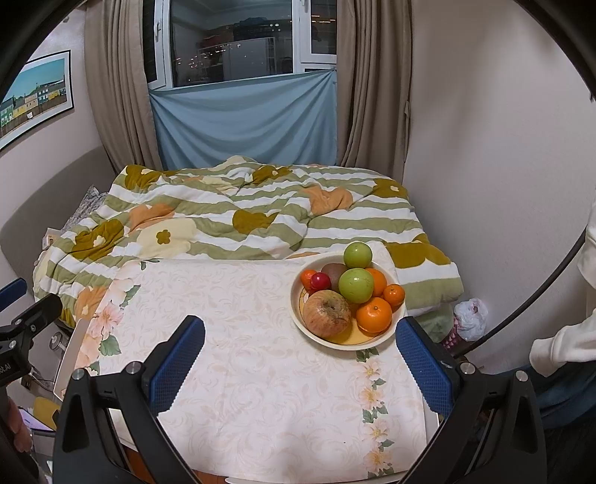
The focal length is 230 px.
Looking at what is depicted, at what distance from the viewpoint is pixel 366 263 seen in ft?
1.281

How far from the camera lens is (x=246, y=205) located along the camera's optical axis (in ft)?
3.293

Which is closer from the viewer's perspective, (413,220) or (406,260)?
(406,260)

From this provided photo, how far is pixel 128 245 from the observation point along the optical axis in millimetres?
786

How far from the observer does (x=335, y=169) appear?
50.02 inches

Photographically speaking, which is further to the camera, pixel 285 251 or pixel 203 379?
pixel 285 251

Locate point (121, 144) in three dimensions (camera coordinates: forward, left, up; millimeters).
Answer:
(1124, 1273, 792)

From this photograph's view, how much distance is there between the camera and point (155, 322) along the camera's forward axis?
0.361 meters

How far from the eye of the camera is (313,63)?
3.509 ft

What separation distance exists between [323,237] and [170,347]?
0.784m

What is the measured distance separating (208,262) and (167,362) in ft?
1.459

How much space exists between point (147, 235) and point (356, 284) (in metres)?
0.861

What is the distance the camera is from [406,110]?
1.025 m

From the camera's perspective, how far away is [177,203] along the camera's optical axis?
0.948 meters

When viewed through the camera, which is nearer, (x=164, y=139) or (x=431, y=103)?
(x=431, y=103)

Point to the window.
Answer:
(231,48)

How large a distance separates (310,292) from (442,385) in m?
0.332

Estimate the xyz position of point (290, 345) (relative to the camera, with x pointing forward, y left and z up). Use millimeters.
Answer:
(341, 13, -142)
